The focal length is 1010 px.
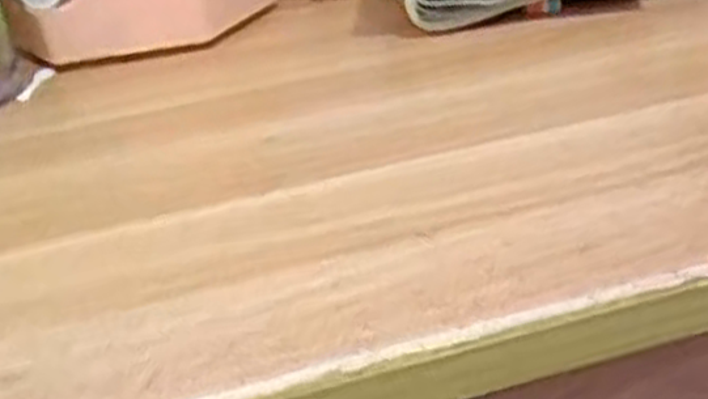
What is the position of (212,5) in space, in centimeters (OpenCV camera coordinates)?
(-9.4, -13.0, 71.8)

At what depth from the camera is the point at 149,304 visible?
403mm

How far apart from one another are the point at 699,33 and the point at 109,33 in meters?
0.376

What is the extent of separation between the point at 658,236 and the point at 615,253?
0.021 metres

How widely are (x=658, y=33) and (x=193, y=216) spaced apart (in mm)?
310

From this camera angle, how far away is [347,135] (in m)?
0.533

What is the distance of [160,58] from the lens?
2.255ft

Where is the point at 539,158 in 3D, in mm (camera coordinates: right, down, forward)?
(87, -19, 469)

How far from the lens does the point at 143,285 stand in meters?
0.420

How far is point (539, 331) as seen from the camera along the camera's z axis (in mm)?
344

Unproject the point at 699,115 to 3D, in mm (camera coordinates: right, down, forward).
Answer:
(169, -41, 488)

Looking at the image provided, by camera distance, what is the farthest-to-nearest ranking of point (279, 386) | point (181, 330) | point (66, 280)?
point (66, 280) > point (181, 330) > point (279, 386)

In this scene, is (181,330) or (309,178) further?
(309,178)

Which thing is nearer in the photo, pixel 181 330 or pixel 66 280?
pixel 181 330

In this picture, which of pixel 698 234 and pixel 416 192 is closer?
pixel 698 234

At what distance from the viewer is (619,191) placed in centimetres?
42.7

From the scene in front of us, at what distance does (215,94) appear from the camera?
0.619 meters

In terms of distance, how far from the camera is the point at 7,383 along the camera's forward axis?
0.370 metres

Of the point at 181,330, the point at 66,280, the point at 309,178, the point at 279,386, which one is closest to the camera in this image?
the point at 279,386

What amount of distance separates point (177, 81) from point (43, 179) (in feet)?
0.459

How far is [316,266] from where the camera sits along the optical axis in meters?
0.407

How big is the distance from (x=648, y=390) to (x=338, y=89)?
0.907 ft

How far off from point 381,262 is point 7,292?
15.6cm
